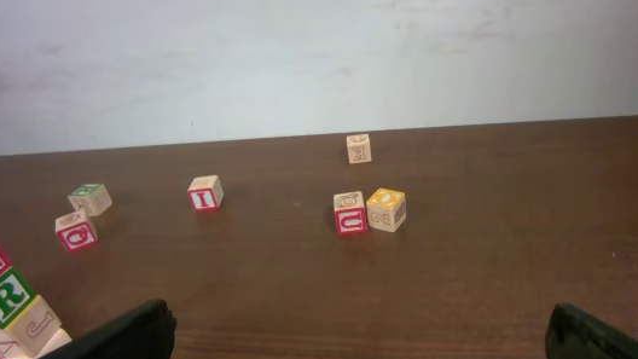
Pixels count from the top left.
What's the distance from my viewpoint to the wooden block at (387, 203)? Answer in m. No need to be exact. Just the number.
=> 0.39
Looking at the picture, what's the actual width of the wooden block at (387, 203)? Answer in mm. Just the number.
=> 39
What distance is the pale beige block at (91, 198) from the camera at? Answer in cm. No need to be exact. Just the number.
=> 48
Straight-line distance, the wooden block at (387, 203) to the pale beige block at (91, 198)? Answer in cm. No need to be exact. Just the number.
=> 37
